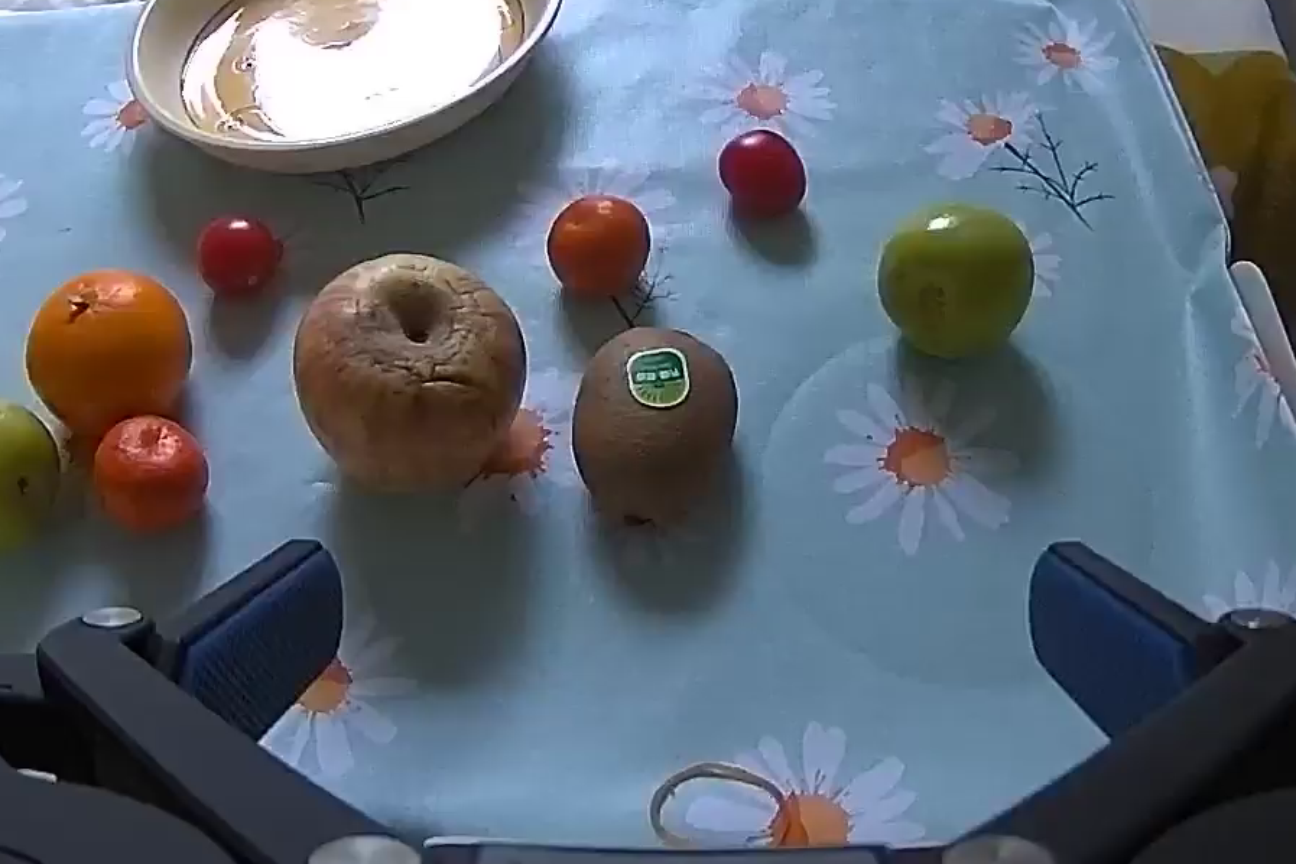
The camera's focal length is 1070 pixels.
- Q: distance between the kiwi at <655, 425> and the small tomato at <597, 244>?
- Looks like 8.9 centimetres.
- what depth is the wrinkled brown apple at <409, 372> at
- 30.5 centimetres, roughly.
- How much distance separates the camera from the kiwi at <655, 425>?
- 31.4 centimetres or so.
- Determine the distance from the wrinkled brown apple at <409, 372> to the empty cream bowl at <348, 49>.
- 23.5 centimetres or so.
- Estimate the wrinkled brown apple at <409, 372>'s real width, not how big it looks in the image.
- Best guess: 7.2 centimetres.
